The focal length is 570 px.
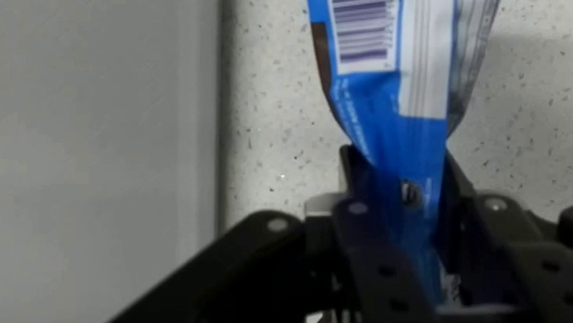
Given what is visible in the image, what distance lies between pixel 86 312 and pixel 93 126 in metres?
0.105

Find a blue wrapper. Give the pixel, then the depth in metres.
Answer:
(395, 53), 0.138 metres

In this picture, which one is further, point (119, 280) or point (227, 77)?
point (119, 280)

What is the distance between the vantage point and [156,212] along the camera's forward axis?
287 mm

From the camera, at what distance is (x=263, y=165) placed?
28.0 cm

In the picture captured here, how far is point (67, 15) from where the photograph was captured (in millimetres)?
250

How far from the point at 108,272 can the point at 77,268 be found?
15 mm

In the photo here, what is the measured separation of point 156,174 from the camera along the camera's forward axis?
27.9 cm

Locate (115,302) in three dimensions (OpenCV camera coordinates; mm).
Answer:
(-90, 74, 306)

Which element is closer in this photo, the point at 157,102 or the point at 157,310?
the point at 157,310

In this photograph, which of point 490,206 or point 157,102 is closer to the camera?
point 490,206

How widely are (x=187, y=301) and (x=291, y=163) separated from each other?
183 millimetres

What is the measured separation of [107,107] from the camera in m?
0.266

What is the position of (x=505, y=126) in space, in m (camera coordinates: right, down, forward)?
(0.106, -0.017, 0.273)

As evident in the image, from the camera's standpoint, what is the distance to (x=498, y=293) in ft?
0.346

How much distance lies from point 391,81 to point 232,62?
5.25 inches

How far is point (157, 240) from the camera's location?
0.961 feet

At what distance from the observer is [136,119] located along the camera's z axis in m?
0.269
